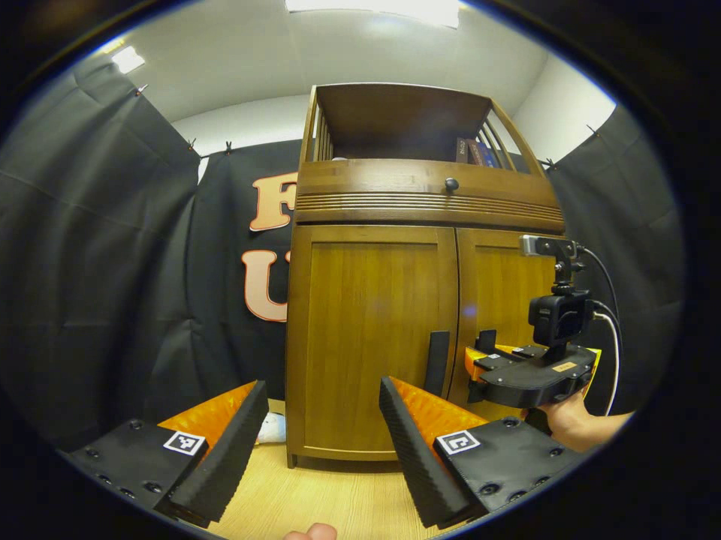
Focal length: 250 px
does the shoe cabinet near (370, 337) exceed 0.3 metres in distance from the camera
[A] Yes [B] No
A
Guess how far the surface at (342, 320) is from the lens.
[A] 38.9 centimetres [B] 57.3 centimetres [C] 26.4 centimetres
A
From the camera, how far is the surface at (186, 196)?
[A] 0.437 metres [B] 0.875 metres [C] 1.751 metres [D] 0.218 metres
B
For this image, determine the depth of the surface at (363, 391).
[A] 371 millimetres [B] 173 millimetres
A
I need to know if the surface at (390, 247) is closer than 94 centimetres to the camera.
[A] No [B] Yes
B
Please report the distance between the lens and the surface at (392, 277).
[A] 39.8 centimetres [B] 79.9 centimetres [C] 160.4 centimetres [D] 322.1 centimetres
A
